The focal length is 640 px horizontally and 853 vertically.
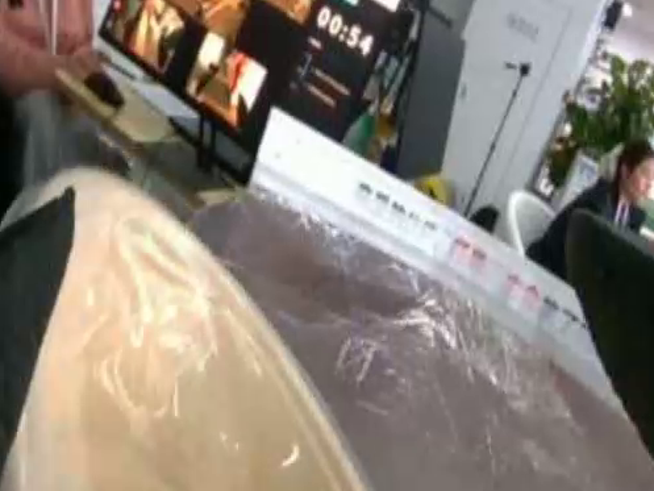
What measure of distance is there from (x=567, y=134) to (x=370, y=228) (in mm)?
5434

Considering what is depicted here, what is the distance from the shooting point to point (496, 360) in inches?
14.98

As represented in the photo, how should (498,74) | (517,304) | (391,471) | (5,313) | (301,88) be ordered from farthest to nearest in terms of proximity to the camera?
(498,74) > (301,88) > (517,304) > (391,471) > (5,313)

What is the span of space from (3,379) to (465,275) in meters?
0.324

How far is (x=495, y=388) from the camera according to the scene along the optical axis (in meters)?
0.373

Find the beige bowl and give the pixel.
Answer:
[191, 456]

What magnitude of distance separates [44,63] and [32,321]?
5.569 ft

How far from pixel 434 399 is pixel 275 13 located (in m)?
1.108

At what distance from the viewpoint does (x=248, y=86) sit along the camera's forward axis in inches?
54.38

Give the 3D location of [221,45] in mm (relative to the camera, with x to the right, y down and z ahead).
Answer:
(-235, -332, 1410)

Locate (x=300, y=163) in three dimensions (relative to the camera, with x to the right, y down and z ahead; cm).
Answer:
(-1.6, -3.4, 36.2)

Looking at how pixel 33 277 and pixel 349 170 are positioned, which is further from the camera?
pixel 349 170

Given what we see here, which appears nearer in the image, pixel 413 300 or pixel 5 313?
pixel 5 313

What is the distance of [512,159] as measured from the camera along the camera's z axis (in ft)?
18.053

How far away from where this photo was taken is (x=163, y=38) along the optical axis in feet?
4.831

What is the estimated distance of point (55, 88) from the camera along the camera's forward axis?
1.555m

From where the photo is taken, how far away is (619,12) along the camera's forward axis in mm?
5446

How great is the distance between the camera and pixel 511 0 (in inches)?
220.21
